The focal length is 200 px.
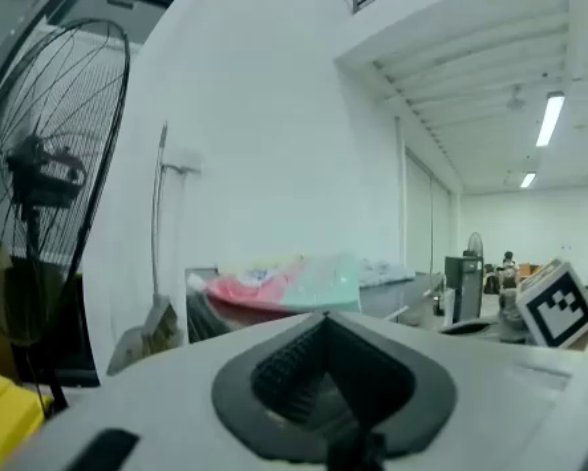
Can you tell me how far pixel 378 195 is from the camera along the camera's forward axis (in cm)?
163.2

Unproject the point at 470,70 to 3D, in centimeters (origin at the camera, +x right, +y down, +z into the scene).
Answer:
(164.2, -155.9, 109.6)

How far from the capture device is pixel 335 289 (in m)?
0.26

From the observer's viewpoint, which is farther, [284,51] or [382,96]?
[382,96]

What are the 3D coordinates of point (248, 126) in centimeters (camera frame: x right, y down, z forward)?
(-23.2, -53.0, 90.0)

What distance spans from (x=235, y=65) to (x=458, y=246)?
5.72m

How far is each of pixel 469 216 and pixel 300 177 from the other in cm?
539.1

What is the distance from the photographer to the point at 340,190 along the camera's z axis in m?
1.32

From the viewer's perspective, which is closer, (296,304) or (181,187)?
(296,304)

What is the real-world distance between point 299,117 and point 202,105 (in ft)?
1.85

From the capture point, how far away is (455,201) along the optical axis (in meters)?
4.04

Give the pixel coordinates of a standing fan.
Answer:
[36,185]

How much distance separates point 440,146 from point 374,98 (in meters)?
1.96

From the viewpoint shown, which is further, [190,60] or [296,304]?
[190,60]

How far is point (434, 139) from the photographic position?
2481mm

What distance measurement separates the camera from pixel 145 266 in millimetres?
665

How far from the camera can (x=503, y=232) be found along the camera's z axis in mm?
3347

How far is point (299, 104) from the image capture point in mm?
1071
